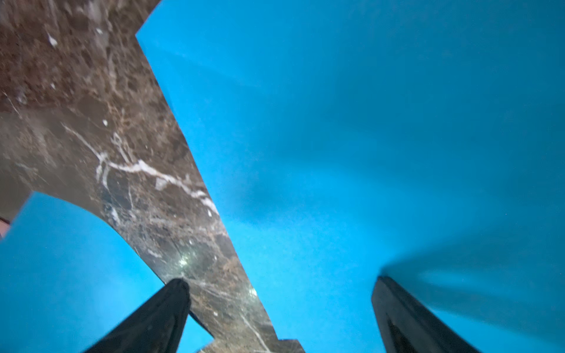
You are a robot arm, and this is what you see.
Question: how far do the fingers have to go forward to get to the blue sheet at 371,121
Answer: ~1.1 cm

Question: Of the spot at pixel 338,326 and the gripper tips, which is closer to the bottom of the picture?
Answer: The spot at pixel 338,326

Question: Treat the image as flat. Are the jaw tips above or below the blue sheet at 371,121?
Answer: Below

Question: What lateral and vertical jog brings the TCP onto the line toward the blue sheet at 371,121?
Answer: Right 3.3 cm, then up 7.2 cm

